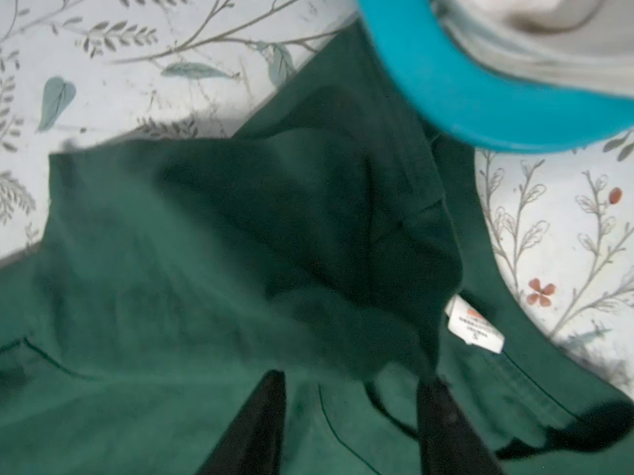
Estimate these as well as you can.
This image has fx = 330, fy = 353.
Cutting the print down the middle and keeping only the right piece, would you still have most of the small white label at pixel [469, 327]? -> yes
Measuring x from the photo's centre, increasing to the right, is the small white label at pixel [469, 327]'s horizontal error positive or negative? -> positive
